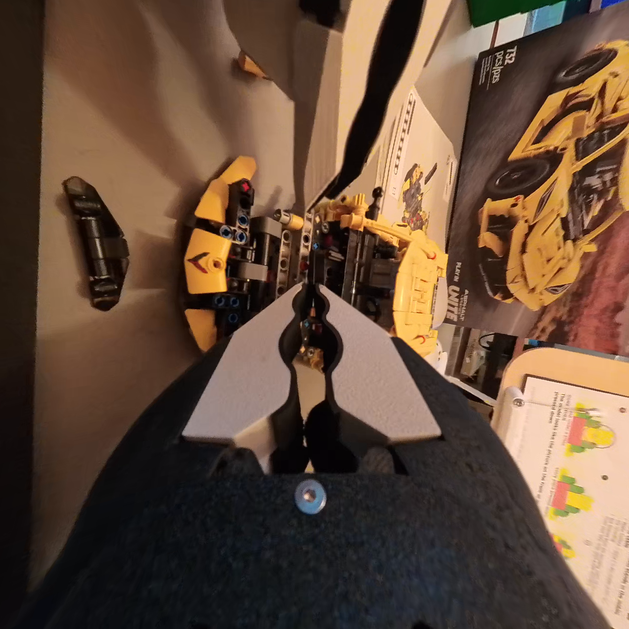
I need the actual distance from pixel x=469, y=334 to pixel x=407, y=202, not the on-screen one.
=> Approximately 371.5 centimeters.
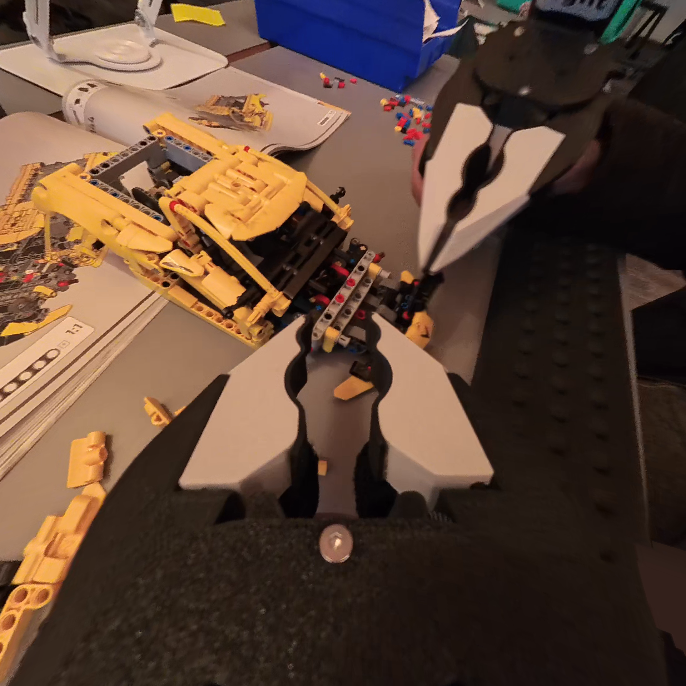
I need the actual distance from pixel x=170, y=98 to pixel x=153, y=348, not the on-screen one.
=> Approximately 30.7 centimeters.
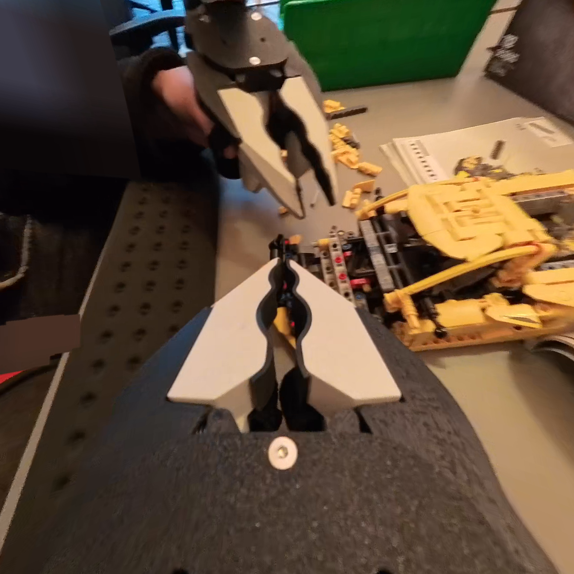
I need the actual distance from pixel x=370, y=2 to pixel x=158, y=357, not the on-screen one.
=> Approximately 47.1 centimeters.
